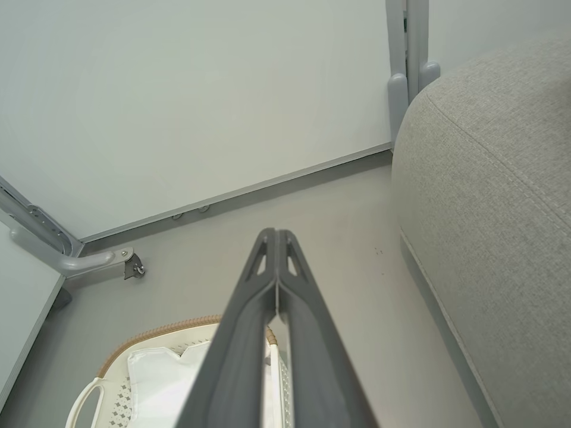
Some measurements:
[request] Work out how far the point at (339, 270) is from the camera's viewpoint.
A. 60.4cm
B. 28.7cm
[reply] A
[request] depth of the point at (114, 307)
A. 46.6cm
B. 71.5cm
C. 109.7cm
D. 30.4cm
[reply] B
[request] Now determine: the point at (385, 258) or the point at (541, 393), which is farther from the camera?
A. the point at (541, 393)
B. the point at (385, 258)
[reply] B
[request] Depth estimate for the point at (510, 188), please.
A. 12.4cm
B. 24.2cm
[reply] B
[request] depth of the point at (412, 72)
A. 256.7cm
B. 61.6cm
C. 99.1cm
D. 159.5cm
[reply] B
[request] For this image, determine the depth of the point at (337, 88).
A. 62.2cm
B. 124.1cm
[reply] A
